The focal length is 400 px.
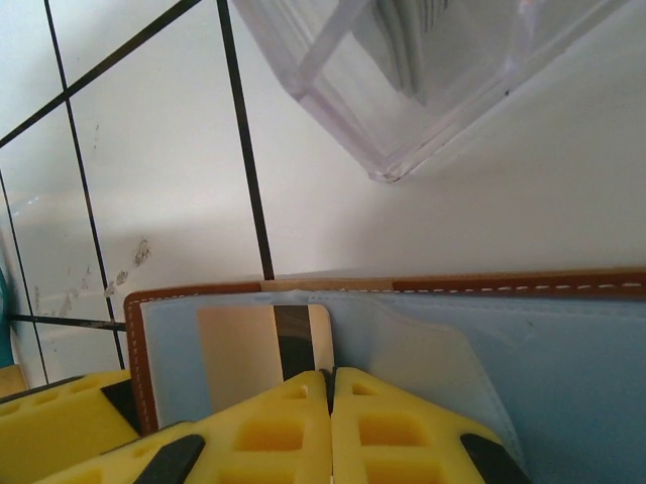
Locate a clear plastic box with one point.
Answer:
[403,81]

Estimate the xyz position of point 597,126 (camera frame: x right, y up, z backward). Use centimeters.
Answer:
(4.4, 1.9, -6.3)

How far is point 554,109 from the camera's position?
0.07 m

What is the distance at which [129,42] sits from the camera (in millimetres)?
133

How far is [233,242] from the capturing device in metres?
0.12

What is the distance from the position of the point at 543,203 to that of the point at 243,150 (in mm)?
75

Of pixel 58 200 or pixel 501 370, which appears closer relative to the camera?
pixel 501 370

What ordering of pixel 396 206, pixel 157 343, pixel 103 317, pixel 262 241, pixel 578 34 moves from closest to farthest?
1. pixel 578 34
2. pixel 396 206
3. pixel 262 241
4. pixel 157 343
5. pixel 103 317

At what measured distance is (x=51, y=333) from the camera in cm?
21.9

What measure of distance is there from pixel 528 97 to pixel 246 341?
0.293 feet

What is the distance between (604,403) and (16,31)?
255 mm

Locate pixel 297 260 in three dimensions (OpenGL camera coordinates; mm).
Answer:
(-7, -4, -105)

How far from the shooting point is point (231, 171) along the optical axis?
0.11 meters

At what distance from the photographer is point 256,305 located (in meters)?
0.11

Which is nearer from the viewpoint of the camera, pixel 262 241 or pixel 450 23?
pixel 450 23

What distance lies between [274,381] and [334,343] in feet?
0.07

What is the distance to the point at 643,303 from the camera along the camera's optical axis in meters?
0.06

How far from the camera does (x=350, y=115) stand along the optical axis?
3.49 inches
